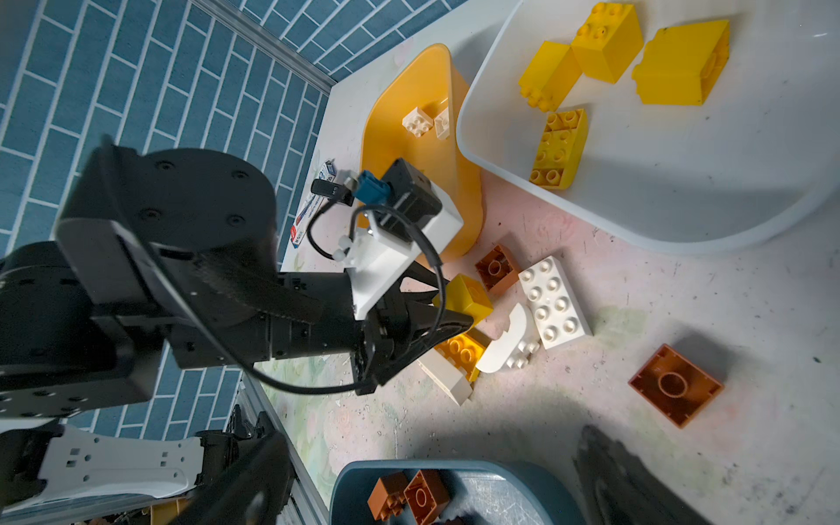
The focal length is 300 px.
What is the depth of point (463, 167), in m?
0.286
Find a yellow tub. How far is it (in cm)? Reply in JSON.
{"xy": [430, 86], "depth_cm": 39.5}
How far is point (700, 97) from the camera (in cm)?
19.9
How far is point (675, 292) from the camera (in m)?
0.195
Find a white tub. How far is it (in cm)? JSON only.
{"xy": [701, 179], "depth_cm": 19.6}
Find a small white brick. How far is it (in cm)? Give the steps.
Location: (552, 303)
Endpoints: (531, 311), (573, 294)
Size in pixels = sqrt((573 - 531)**2 + (311 - 294)**2) = 45 px
True size ~ 3.3 cm
Distance from the camera = focal length * true size / size in pixels = 300 * 3.3 / 45 = 22.0 cm
